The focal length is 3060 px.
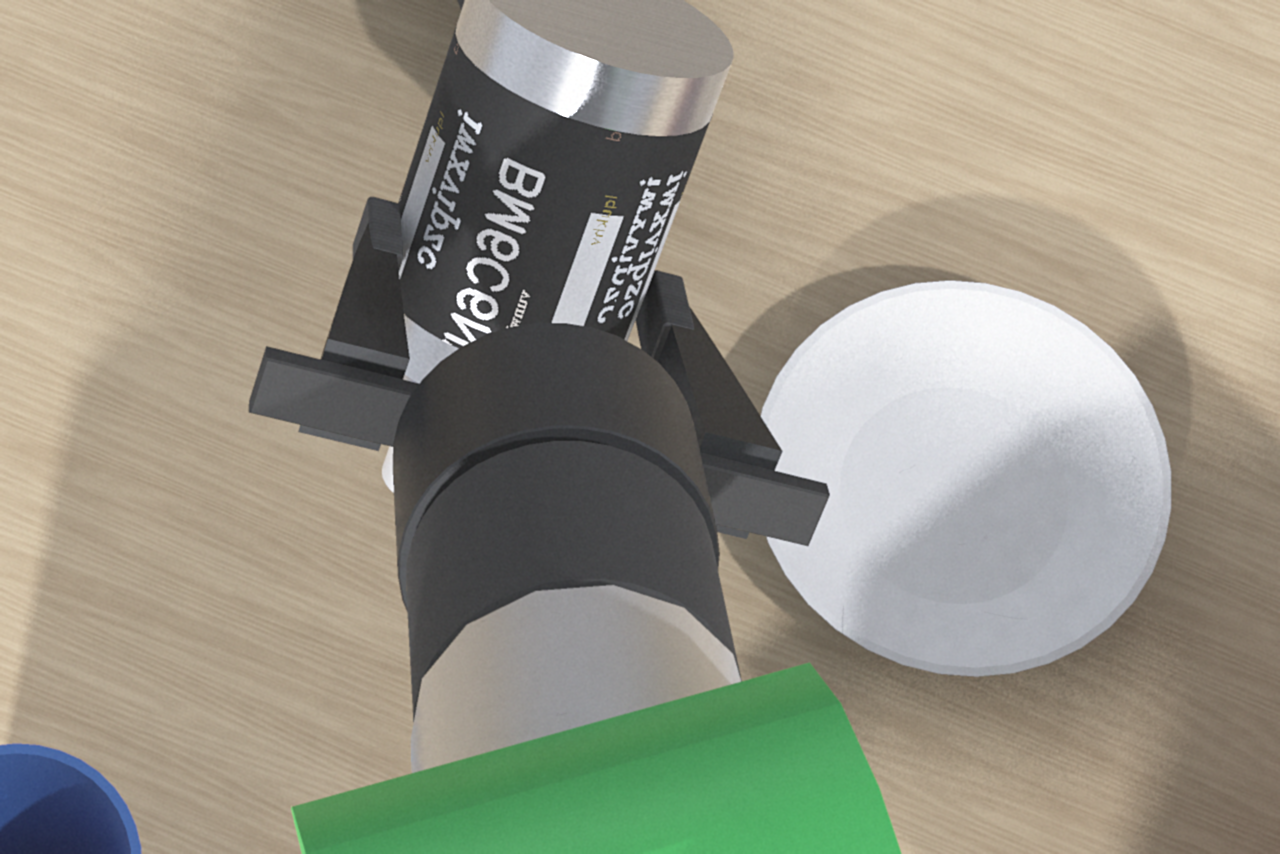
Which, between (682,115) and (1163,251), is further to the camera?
(1163,251)

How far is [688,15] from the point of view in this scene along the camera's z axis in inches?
28.82

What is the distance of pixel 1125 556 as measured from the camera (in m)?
1.019

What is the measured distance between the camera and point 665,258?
107.0 cm

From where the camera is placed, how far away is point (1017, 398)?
1052 mm

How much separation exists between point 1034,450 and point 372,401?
43.8cm

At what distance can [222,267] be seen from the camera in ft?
3.477

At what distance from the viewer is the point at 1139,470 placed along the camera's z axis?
3.379 ft

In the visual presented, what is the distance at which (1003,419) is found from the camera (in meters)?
1.050

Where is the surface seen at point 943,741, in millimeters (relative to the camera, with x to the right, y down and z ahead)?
(100, 104, 1012)

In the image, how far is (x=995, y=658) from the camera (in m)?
1.001

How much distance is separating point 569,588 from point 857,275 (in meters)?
0.522

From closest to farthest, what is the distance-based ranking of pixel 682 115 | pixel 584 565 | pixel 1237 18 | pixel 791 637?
pixel 584 565
pixel 682 115
pixel 791 637
pixel 1237 18

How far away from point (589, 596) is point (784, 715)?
0.223ft

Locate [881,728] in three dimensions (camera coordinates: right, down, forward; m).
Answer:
(0.080, 0.100, 1.013)

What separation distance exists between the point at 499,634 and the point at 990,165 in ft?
1.869
